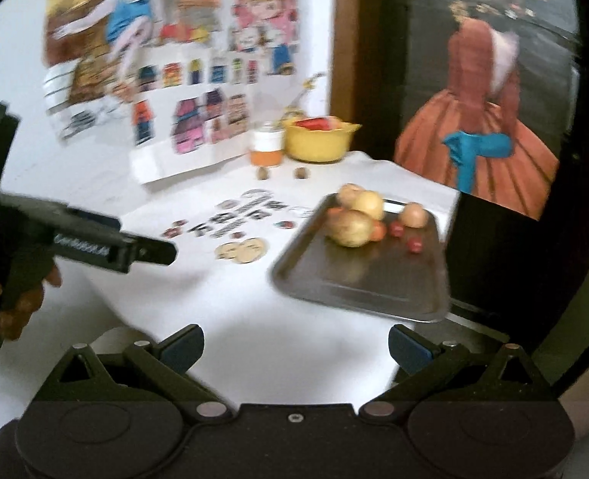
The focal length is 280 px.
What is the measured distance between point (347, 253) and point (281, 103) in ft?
1.795

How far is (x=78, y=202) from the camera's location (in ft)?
1.257

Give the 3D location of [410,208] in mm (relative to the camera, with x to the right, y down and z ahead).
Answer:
(191, -53, 446)

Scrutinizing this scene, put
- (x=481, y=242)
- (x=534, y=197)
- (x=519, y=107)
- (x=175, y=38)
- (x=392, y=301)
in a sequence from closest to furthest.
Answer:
(x=392, y=301)
(x=175, y=38)
(x=519, y=107)
(x=534, y=197)
(x=481, y=242)

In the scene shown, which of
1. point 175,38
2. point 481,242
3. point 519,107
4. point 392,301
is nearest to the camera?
point 392,301

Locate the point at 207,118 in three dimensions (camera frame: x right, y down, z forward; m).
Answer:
(-0.180, -0.254, 0.541)

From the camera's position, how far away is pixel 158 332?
258mm

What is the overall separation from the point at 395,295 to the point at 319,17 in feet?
2.728

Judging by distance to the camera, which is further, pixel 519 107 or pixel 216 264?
pixel 519 107

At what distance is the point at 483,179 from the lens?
32.66 inches

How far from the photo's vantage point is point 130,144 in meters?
0.435

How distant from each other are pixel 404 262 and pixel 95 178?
20.09 inches

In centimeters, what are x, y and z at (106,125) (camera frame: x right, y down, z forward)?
(-31.6, -19.9, 38.1)

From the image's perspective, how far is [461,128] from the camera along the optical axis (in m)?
0.800

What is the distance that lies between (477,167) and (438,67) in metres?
0.368

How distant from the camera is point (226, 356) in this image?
0.242m

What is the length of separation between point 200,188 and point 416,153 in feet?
2.493

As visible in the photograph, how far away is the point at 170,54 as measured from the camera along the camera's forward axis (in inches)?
16.30

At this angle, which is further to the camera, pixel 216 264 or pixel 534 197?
pixel 534 197

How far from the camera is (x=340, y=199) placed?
49.1 cm

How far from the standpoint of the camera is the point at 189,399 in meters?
0.056

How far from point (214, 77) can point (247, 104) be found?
0.132 m
